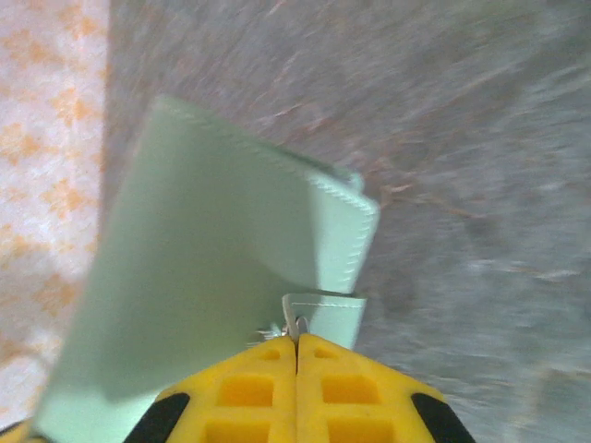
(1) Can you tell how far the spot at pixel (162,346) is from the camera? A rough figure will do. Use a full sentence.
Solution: The spot at pixel (162,346) lies at roughly 9 cm from the camera.
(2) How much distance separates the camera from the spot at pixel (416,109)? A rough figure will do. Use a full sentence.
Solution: From where the picture was taken, the spot at pixel (416,109) is about 17 cm away.
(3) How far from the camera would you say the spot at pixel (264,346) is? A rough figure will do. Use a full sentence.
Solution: The image puts the spot at pixel (264,346) at a depth of 8 cm.
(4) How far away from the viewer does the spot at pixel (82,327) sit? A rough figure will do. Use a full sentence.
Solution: Measured from the camera, the spot at pixel (82,327) is 8 cm away.
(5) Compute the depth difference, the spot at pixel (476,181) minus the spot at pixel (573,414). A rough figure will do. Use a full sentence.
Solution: Relative to the camera, the spot at pixel (476,181) is deeper than the spot at pixel (573,414) by 3 cm.
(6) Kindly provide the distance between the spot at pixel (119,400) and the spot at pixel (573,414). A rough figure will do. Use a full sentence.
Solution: The estimated distance from the spot at pixel (573,414) to the spot at pixel (119,400) is 14 cm.
